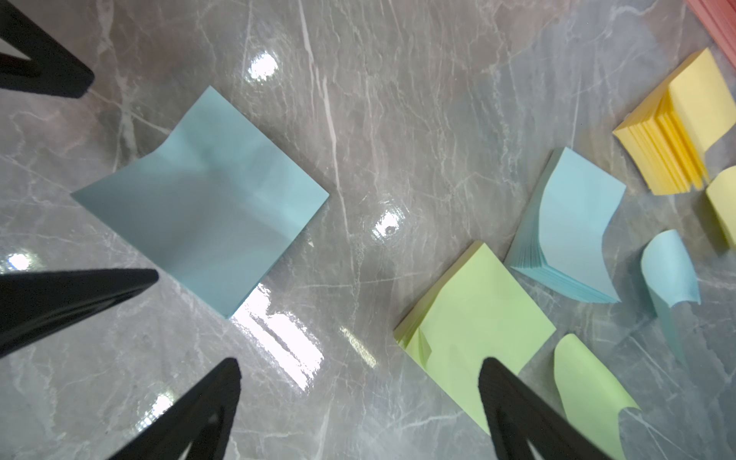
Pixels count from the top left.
Question: If this photo were rotated 90 degrees clockwise, would the green page located at (479, 318) be above or below the blue page located at (249, 195)? Return JSON.
Answer: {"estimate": "below"}

Question: If you spun the picture half a turn, which of the green page located at (479, 318) or the blue page located at (249, 195) would sit higher in the frame? Return JSON.
Answer: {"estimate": "the green page"}

Question: Pulling a blind down over this picture from the top, which disappears first: the green page located at (479, 318) or the blue page located at (249, 195)? Return JSON.
Answer: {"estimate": "the blue page"}

Question: If I pad the canvas so the green page located at (479, 318) ends up centred, which side needs the extra padding, left or right? Return JSON.
Answer: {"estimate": "right"}

